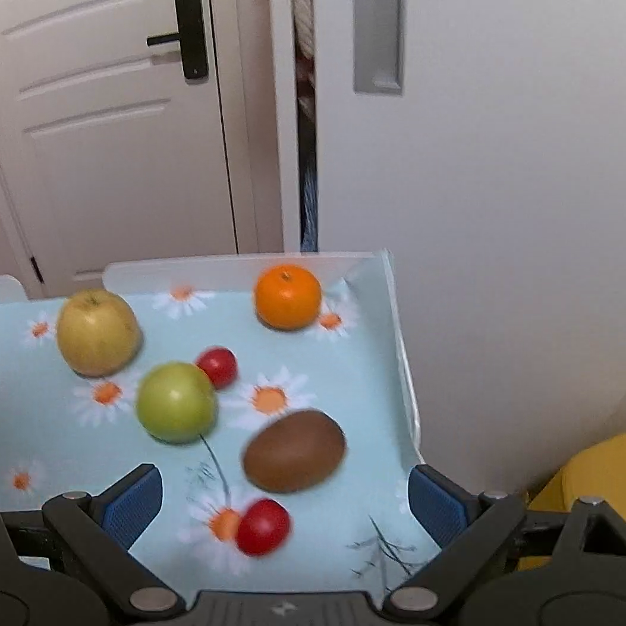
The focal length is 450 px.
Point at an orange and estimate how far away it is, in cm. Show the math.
Location: (287, 296)
Edge pixels: (254, 297), (321, 297)
Size in pixels = 321 - 254 = 67 px
Physical size ≈ 5.8 cm
Depth = focal length × physical size / size in pixels = 450 × 5.8 / 67 = 39.0 cm
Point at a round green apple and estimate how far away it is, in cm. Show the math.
Location: (175, 395)
Edge pixels: (176, 362), (176, 443)
Size in pixels = 443 - 362 = 81 px
Physical size ≈ 5.5 cm
Depth = focal length × physical size / size in pixels = 450 × 5.5 / 81 = 30.6 cm
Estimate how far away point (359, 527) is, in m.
0.260
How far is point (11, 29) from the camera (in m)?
0.825
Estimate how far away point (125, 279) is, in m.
0.422
